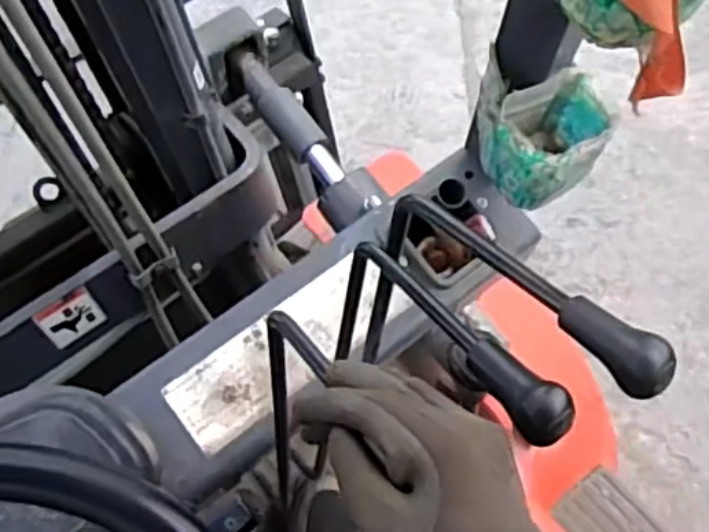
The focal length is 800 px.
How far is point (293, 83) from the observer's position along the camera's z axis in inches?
61.05

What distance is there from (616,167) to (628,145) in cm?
7.9

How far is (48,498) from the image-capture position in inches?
15.30

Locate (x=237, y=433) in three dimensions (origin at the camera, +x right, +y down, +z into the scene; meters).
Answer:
(-0.111, 0.160, 0.775)

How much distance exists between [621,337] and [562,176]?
253 mm

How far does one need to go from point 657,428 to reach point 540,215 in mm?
648

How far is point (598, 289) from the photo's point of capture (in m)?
2.057

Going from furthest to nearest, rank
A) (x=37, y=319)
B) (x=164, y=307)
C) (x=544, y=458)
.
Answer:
(x=544, y=458), (x=164, y=307), (x=37, y=319)

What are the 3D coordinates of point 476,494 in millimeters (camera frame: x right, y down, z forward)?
(61, 113, 397)

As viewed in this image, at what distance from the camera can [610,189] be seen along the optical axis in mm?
2159

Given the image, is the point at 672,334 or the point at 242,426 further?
the point at 672,334

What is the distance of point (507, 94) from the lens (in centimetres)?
68.2

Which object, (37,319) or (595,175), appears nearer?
(37,319)

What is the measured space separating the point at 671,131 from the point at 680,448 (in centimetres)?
95.3

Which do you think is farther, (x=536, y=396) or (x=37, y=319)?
(x=37, y=319)

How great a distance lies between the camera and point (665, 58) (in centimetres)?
47.4

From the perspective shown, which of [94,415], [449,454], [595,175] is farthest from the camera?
[595,175]

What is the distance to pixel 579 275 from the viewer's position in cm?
210.5

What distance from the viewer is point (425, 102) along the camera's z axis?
7.849ft

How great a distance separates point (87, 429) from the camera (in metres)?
0.590

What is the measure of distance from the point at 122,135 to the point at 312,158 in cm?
26.4

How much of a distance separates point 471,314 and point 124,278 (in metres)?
0.455

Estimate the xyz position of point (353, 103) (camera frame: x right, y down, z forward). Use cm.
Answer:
(0.1, -50.2, 245.8)
